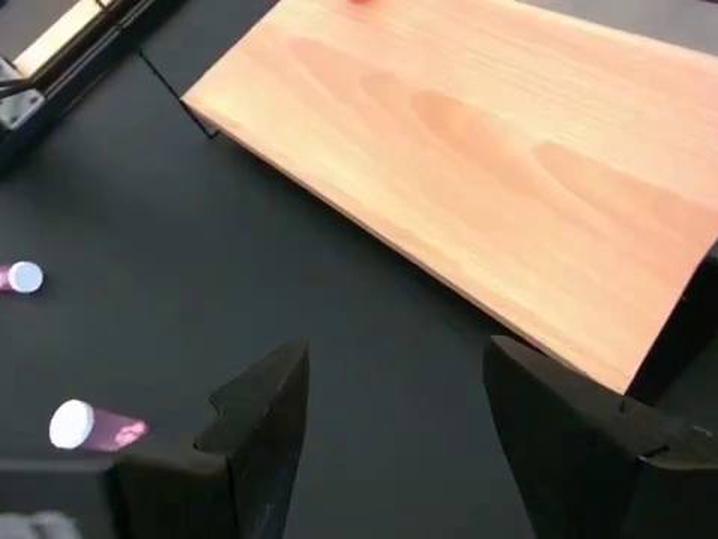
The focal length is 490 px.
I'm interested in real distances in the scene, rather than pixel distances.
### Between the spot at (305, 177) and the spot at (132, 29), how far is it?
Estimated: 38.1 centimetres.

### Depth check: is the spot at (602, 228) in front of the spot at (419, 211) from the camera's point of view? Yes or no?
Yes

### delta depth the spot at (132, 29) vs the spot at (305, 177)?
The gap is 21.9 centimetres.

### depth from camera for the spot at (287, 336)
Around 33.2 centimetres.

